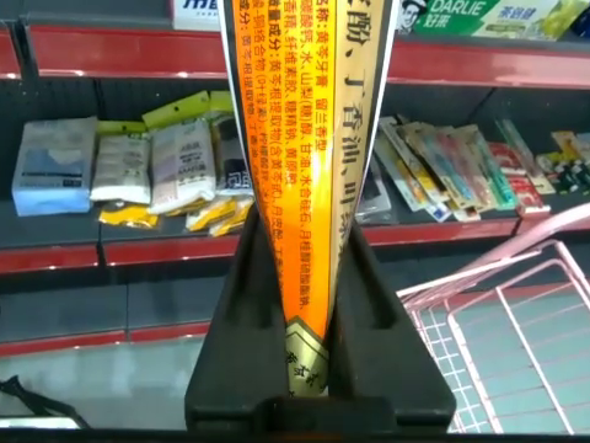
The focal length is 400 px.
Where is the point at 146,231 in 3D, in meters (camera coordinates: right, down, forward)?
(-0.264, 0.019, 0.697)

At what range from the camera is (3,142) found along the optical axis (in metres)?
0.703

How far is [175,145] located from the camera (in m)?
0.727

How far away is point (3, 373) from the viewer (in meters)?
0.952

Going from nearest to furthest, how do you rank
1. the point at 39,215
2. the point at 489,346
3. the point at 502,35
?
the point at 502,35 < the point at 39,215 < the point at 489,346

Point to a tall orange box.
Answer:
(309, 147)

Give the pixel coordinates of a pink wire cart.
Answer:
(559, 307)

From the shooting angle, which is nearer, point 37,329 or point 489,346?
point 37,329

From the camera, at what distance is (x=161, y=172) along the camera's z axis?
708 mm

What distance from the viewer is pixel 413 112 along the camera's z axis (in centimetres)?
95.7

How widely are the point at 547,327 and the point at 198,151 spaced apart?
131.7cm

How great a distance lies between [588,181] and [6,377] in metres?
1.490

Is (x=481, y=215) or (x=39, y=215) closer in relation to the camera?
(x=39, y=215)

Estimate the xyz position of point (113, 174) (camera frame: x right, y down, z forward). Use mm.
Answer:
(-321, -83, 689)

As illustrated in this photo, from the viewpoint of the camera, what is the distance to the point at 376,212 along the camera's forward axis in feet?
2.634

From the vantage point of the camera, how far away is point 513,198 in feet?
2.995

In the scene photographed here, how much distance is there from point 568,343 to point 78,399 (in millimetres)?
1507

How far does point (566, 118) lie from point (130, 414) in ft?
4.402

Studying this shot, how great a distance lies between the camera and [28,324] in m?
0.928
